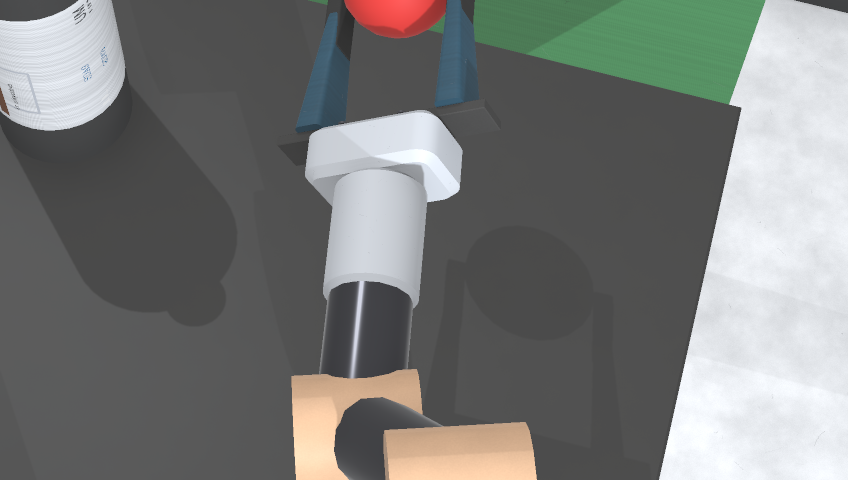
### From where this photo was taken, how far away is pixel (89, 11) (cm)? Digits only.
97.7

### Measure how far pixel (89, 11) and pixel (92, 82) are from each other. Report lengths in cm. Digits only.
6.3

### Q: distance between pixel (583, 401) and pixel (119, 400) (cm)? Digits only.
28.2

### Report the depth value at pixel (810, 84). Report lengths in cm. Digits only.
187.7

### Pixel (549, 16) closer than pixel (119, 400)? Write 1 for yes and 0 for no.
0

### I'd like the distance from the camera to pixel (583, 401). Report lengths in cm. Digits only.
101.9

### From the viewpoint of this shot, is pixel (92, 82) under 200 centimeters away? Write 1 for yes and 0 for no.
1

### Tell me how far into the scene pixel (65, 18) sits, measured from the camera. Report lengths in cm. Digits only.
96.3

